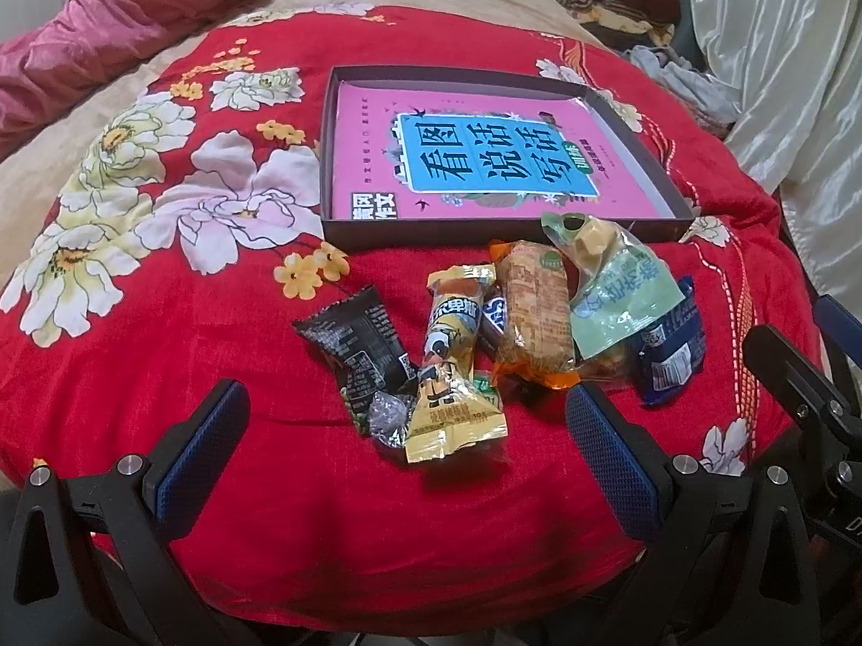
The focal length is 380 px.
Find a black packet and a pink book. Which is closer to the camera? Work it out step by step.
Black packet: pixel (357, 345), depth ≈ 17.9 cm
Pink book: pixel (480, 154), depth ≈ 31.2 cm
Comparison: 17.9 < 31.2
Answer: black packet
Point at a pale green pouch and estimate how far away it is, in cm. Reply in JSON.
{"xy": [621, 295], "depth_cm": 19.6}
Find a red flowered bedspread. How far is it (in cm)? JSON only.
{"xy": [111, 345], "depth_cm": 17.7}
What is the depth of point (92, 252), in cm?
21.2
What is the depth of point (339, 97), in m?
0.336
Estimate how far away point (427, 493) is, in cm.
16.2
